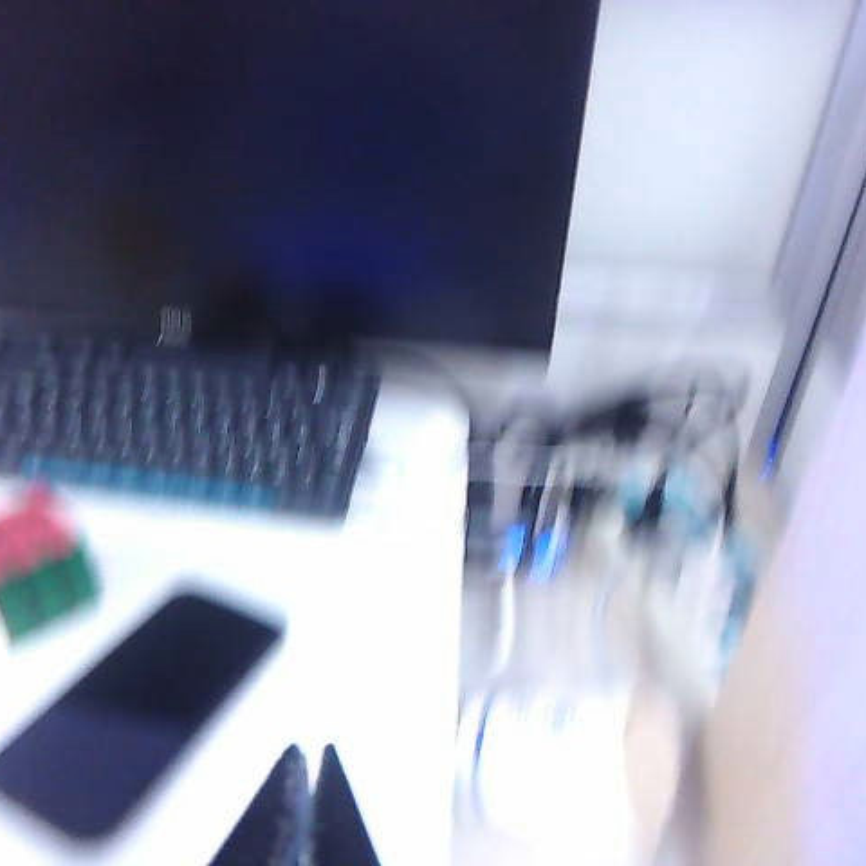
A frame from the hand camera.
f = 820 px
Tell me how far into the scene the black phone sits, measured from the camera. Tell me briefly.
It's 39.5 centimeters away.

What's your best estimate of how long the black phone is? Tell me briefly.
Maybe 14.0 centimeters.

